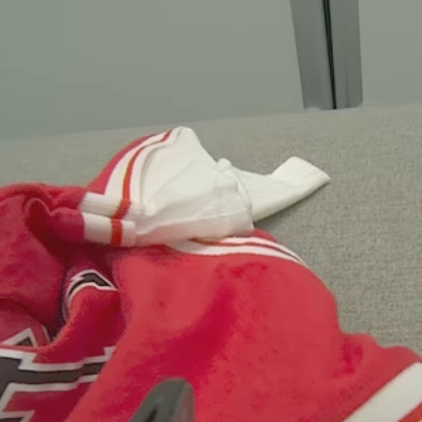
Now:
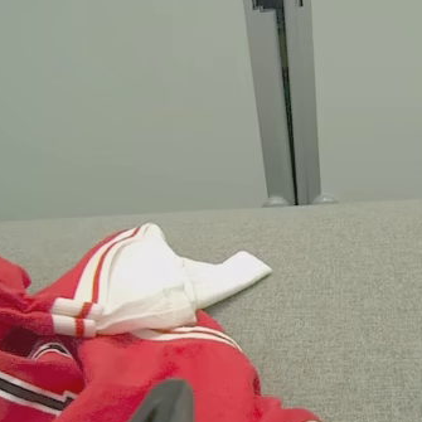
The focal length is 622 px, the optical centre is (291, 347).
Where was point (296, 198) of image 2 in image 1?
[335, 104]
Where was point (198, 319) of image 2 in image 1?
[253, 229]
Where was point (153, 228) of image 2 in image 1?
[186, 132]
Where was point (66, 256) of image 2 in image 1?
[88, 170]
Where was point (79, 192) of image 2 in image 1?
[99, 107]
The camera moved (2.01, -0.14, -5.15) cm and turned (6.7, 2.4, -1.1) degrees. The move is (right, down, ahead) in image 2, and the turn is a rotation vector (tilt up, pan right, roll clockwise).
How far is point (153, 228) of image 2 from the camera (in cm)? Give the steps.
In image 1: (186, 132)
Lens distortion: small
With the camera's turn undone = (186, 132) rotated by (-6.7, -2.4, 1.1) degrees = (166, 207)
Disparity in y = 207 - 228 = -21 px
Pixels from centre = 207 - 347 = -140 px
Depth = (focal length * move down - pixels from centre * move ahead) / disparity = (622 * (-0.14) - (-140) * (-5.15)) / (-21) = (-87.08 - 721) / (-21) = -808.08 / (-21) = 38.5 cm
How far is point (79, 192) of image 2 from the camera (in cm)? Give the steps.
In image 1: (99, 107)
Lens distortion: small
With the camera's turn undone = (99, 107) rotated by (-6.7, -2.4, 1.1) degrees = (82, 181)
Disparity in y = 181 - 192 = -11 px
Pixels from centre = 181 - 347 = -166 px
Depth = (focal length * move down - pixels from centre * move ahead) / disparity = (622 * (-0.14) - (-166) * (-5.15)) / (-11) = (-87.08 - 854.9) / (-11) = -941.98 / (-11) = 85.6 cm
